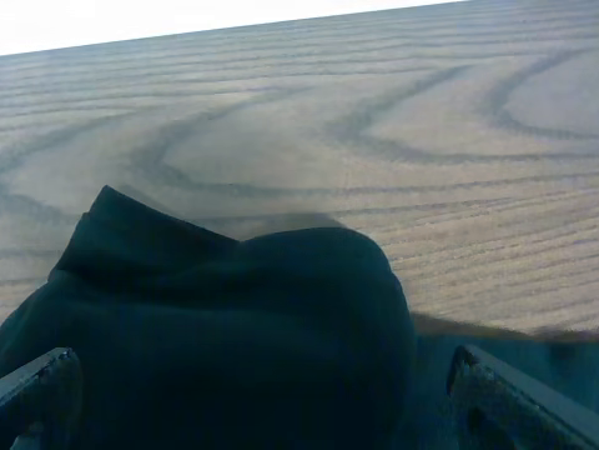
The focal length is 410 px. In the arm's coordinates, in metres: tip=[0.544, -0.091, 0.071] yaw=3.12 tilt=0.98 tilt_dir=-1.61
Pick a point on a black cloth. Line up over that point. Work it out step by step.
Black cloth: at (231, 300)
Spot straight below the gripper: (248, 403)
Gap right in the image ≈ -0.008 m
Gap up in the image ≈ 0.040 m
Image right, in the arm's axes = (cos(yaw), sin(yaw)) = (cos(3.12), sin(3.12)) = (-1.000, 0.022)
Image up, in the arm's axes = (-sin(yaw), cos(yaw)) = (-0.022, -1.000)
Move = gap right × image right + gap up × image up = -0.008 × (-1.000, 0.022) + 0.040 × (-0.022, -1.000) = (0.007, -0.040) m
New position = tip + move = (0.544, -0.091) + (0.007, -0.040) = (0.551, -0.131) m
Length of the move = √(0.007² + (-0.040)²) = 0.041 m
Lined up before the move (within 0.02 m)? 0.041 ≥ 0.02, so no
